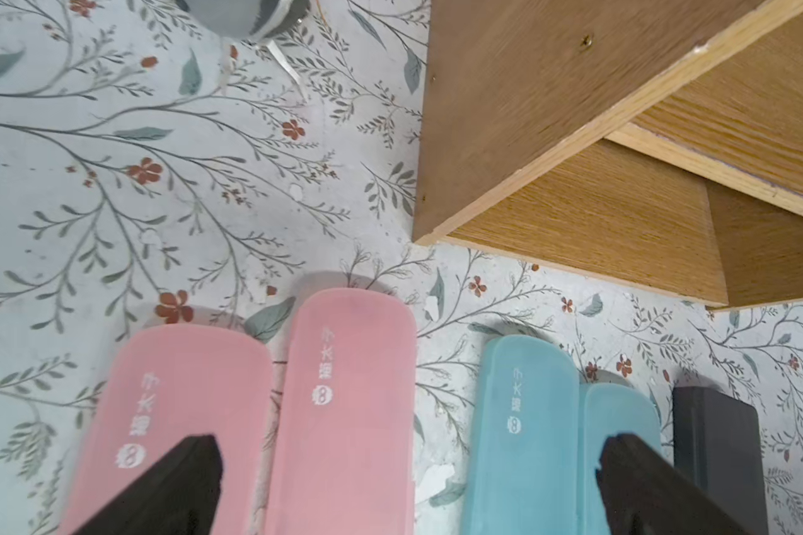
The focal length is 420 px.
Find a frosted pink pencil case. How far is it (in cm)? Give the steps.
Pixel: (339, 511)
Opposite edges: (277, 440), (411, 455)
Size in pixels = √((411 - 277)² + (455 - 440)²) = 135 px
Actual size ≈ 7.2 cm
Distance from the camera = focal length · actual size / size in pixels = 420 · 7.2 / 135 = 22.4 cm
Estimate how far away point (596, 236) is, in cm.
33.8
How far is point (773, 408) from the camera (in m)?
0.39
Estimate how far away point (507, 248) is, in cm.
30.1
